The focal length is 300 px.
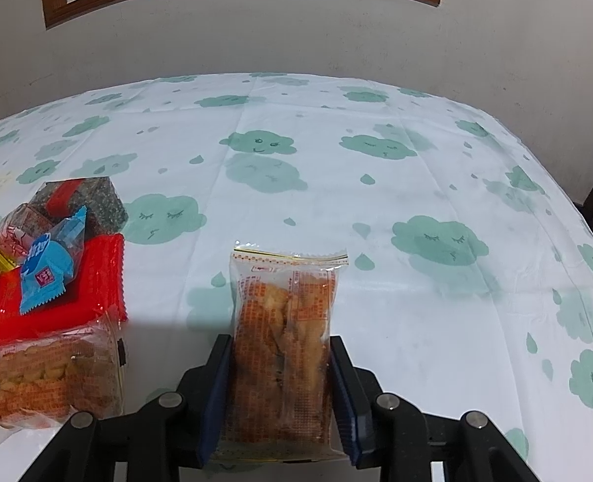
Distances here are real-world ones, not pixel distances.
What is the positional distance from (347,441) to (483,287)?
0.138 metres

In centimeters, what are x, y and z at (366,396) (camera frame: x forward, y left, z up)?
(7.8, -2.1, -4.4)

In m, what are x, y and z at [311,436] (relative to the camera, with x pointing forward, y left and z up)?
(0.088, -0.006, -0.066)

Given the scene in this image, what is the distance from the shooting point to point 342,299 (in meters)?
0.148

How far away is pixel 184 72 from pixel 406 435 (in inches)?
48.05

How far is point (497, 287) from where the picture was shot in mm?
160

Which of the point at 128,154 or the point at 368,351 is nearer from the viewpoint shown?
the point at 368,351

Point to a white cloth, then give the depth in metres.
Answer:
(382,237), 0.181 metres

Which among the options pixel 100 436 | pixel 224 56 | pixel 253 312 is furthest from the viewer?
pixel 224 56

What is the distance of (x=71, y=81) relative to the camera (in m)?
0.897

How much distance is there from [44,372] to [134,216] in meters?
0.121

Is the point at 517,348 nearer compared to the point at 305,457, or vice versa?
the point at 305,457

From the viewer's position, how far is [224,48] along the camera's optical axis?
912 millimetres

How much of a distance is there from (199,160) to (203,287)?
0.125m

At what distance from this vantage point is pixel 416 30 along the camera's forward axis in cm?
84.7

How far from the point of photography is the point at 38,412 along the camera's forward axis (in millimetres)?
74

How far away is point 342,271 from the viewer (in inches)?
6.32

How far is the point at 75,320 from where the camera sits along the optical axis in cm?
11.4
